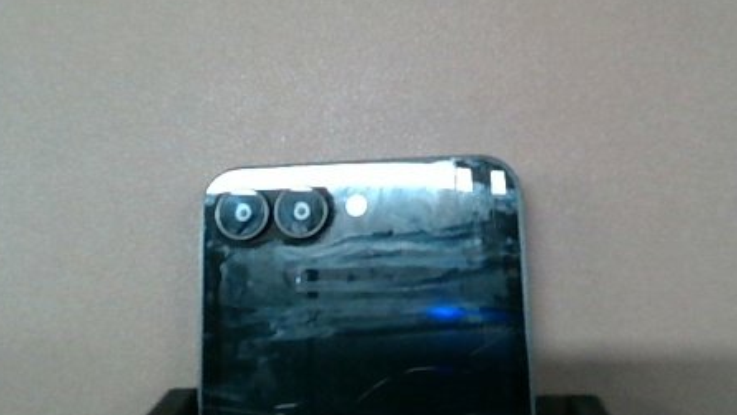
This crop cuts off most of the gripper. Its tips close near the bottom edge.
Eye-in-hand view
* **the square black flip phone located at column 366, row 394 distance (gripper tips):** 3.1 cm.
